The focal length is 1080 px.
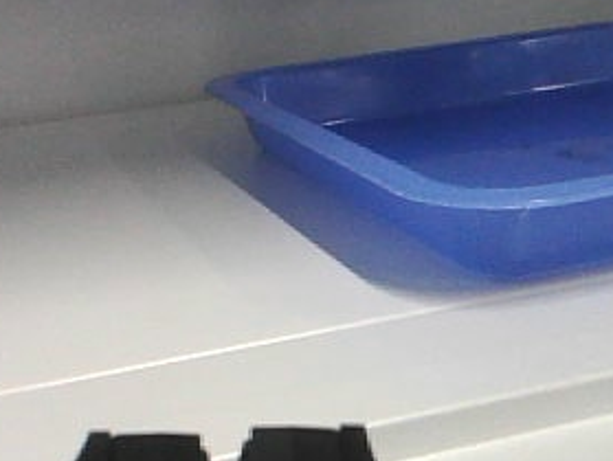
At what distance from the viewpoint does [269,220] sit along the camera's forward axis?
0.401m

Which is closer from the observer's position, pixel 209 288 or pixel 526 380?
pixel 526 380

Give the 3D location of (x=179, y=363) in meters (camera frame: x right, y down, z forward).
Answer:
(-0.034, 0.036, 0.290)

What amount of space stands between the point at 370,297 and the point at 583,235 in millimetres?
63

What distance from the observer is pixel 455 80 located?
0.554m

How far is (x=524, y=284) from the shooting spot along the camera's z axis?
323 mm

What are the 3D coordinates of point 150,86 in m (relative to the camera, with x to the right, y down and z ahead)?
(-0.091, -0.084, 0.625)

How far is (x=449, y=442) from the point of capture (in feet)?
0.822

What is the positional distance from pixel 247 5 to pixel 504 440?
0.429 meters

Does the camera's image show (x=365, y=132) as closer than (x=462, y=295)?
No

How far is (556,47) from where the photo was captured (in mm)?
574

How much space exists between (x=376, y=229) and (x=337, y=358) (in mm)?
101

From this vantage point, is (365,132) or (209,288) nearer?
(209,288)

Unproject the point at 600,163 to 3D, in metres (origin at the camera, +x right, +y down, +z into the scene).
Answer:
(0.116, -0.027, 0.441)

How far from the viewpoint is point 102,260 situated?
373mm

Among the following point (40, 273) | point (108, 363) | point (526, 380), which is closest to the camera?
point (526, 380)

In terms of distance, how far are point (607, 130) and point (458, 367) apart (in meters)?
0.242

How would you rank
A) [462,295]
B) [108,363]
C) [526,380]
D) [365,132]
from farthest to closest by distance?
[365,132] → [462,295] → [108,363] → [526,380]

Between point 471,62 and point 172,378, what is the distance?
32.5 cm

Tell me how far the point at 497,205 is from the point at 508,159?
16.1 centimetres

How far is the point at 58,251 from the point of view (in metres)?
0.384

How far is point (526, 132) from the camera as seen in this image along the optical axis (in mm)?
495

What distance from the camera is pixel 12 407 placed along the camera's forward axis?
0.270 meters
